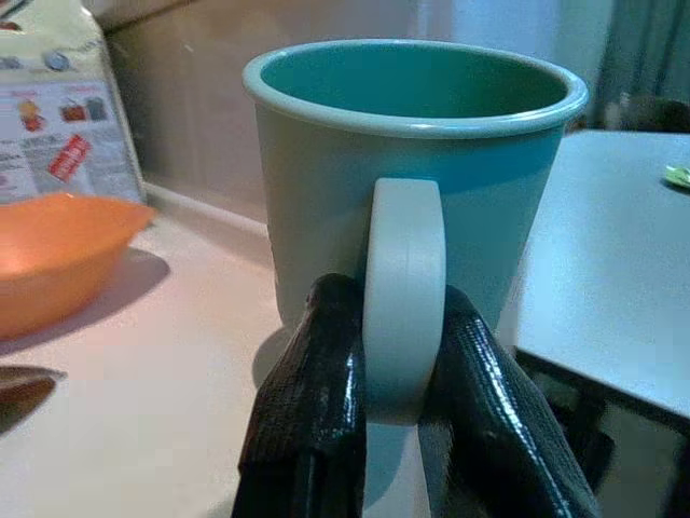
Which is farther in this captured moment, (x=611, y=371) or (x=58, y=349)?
(x=611, y=371)

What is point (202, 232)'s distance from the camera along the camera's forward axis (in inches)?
16.31

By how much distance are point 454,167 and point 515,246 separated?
0.138 feet

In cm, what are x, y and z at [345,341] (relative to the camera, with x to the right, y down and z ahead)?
(-0.1, 1.3, 6.8)

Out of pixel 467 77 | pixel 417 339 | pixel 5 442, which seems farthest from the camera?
pixel 5 442

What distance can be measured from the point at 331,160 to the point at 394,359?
45mm

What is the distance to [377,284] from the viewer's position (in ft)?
0.227

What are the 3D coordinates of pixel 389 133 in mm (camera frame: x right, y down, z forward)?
(7, -23, 82)

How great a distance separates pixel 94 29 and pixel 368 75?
367 mm

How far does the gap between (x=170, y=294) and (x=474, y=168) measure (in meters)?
0.273

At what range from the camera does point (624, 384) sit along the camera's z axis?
0.331 m

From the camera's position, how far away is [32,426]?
0.195 m

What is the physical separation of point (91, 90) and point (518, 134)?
42.3cm

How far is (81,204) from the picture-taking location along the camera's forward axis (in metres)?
0.365

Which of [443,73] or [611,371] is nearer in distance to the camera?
[443,73]

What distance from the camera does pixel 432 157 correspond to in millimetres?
86

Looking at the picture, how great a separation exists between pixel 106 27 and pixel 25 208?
0.653 feet

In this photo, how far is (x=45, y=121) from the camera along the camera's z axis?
1.224ft

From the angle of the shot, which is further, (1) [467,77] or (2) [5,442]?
(2) [5,442]

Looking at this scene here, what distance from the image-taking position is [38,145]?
37.2cm

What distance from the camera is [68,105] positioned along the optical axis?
38.2 cm

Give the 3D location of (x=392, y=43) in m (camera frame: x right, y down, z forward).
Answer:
(0.014, -0.072, 0.147)

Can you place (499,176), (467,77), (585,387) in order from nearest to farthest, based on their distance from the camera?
(499,176) < (467,77) < (585,387)
